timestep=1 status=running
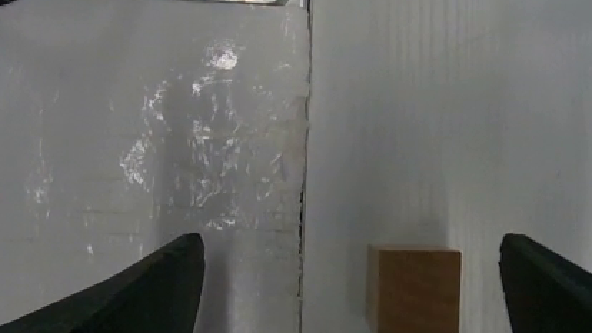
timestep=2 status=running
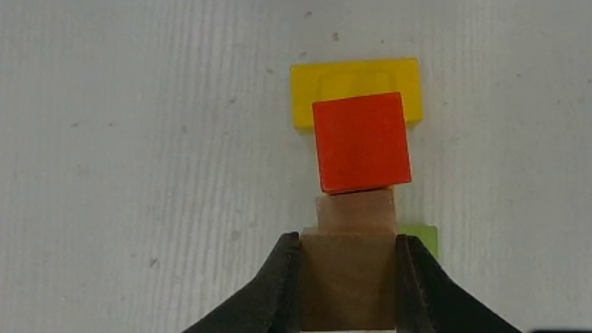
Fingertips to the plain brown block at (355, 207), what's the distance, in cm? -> 0.7 centimetres in a straight line.
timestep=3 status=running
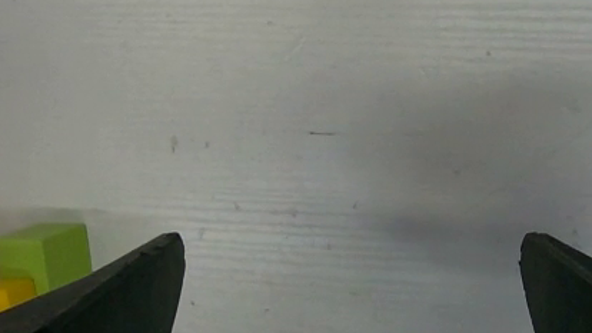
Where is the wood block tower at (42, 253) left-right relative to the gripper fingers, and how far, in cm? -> Maybe 12.5 centimetres to the left.
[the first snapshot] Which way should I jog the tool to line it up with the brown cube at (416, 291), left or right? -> Pretty sure it's right.
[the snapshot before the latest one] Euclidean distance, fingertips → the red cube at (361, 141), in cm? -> Distance is 2.5 centimetres.
